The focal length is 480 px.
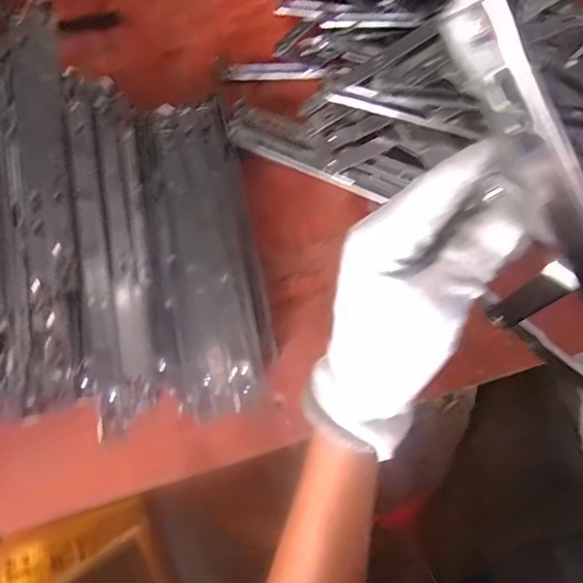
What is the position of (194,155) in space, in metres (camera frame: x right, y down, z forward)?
(-0.095, -0.133, 0.471)

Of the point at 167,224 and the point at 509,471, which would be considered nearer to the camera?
the point at 167,224

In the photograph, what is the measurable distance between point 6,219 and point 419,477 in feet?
1.573

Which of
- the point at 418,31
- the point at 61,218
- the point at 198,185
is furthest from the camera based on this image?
the point at 418,31

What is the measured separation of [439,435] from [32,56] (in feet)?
1.871

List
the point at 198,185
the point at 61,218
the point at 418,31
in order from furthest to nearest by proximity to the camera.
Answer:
the point at 418,31 > the point at 198,185 > the point at 61,218

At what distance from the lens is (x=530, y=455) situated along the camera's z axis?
531 millimetres

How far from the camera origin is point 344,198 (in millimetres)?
472

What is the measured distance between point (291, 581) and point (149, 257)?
29.4 cm

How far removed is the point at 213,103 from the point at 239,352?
0.275 m

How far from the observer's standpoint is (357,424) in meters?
0.234

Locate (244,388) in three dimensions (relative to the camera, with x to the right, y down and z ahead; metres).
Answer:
(-0.039, 0.081, 0.401)

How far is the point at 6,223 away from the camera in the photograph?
0.389 meters

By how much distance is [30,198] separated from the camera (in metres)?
0.405

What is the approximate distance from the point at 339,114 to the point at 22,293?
328 mm

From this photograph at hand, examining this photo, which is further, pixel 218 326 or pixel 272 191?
pixel 272 191

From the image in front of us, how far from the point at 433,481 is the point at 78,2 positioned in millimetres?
686

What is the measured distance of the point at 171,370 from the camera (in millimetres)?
422

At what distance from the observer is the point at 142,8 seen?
577mm

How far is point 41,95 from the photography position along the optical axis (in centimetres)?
43.1

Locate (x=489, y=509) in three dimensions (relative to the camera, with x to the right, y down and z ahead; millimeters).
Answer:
(213, 234, 518)

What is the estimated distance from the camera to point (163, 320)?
43.0 centimetres

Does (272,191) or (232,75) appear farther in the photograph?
(232,75)
